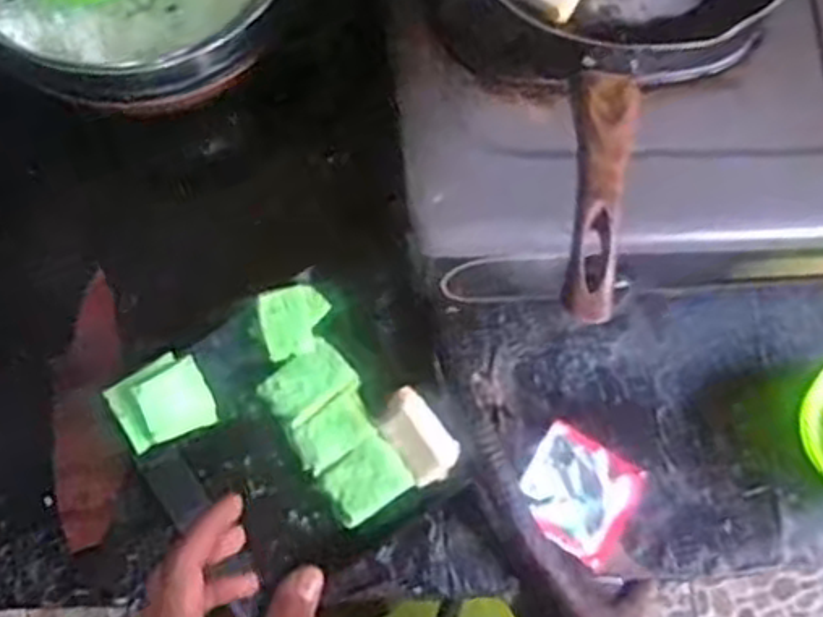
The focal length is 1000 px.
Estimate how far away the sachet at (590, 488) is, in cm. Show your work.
Endpoints: (529, 461), (630, 527)
True size ~ 8.7 cm
Apparent size = sqrt((630 - 529)**2 + (527 - 461)**2) = 121 px
Depth = focal length * true size / apparent size = 1000 * 8.7 / 121 = 71.9 cm
